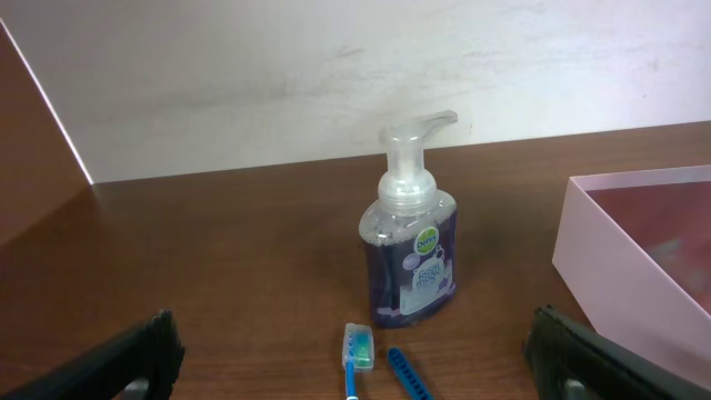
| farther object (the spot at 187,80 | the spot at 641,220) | spot at 187,80 |
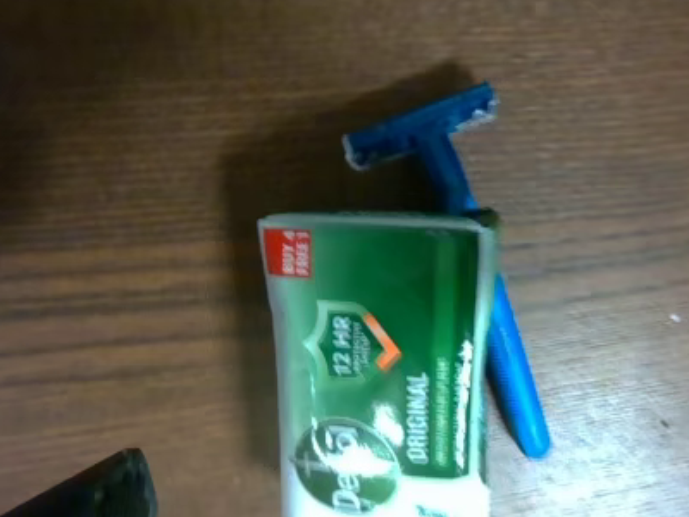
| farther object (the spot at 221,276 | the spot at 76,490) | spot at 221,276 |
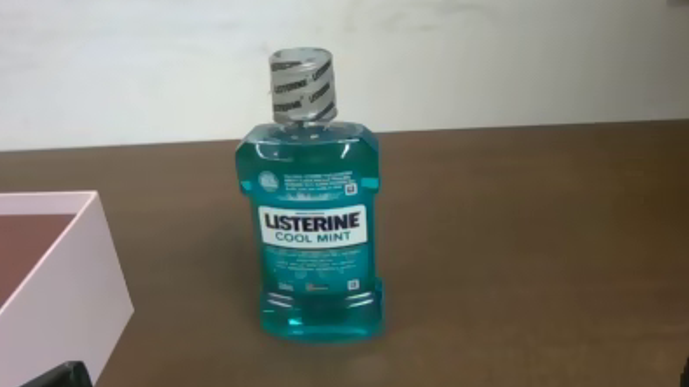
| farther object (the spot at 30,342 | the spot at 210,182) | spot at 210,182 |
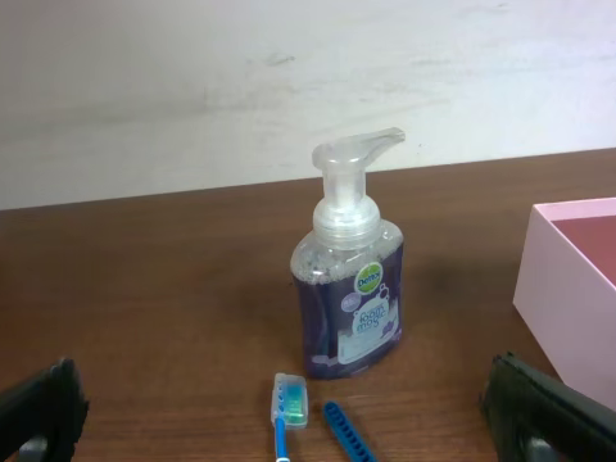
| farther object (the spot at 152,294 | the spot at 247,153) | spot at 247,153 |
